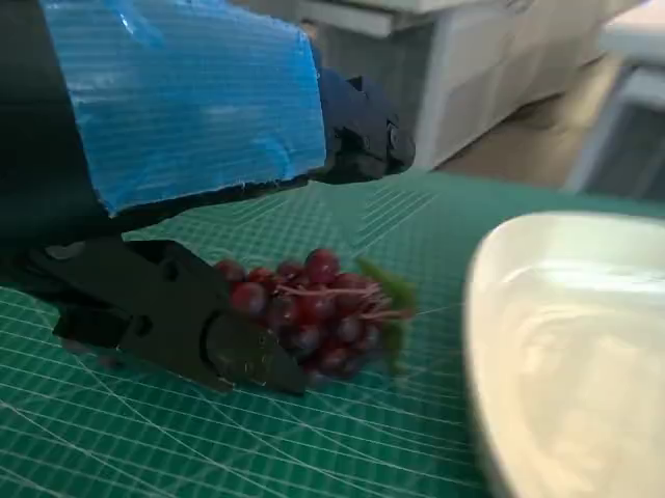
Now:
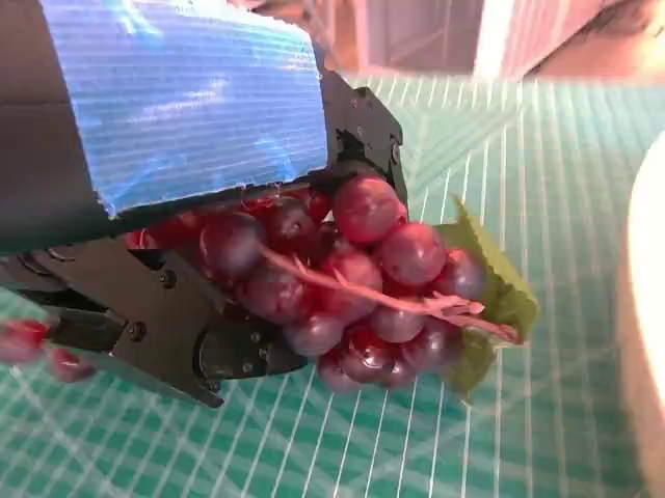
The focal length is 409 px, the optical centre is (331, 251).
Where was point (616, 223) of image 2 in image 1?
hidden
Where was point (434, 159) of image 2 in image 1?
[374, 225]
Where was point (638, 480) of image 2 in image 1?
[476, 414]
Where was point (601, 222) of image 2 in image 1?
hidden
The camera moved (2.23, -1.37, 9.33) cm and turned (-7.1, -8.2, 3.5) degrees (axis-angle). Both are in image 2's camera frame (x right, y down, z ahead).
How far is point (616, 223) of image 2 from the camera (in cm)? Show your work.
Match in image 1: hidden, so can't triangulate
Estimated depth: about 19.9 cm
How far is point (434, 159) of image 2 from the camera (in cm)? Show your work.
Match in image 1: (374, 225)
Lens distortion: small
Corrected for the turn = (374, 225) rotated by (7.1, 8.2, -3.5) degrees = (432, 167)
Shift in y = 167 - 159 = 8 px, too small to triangulate
Estimated depth: about 25.1 cm
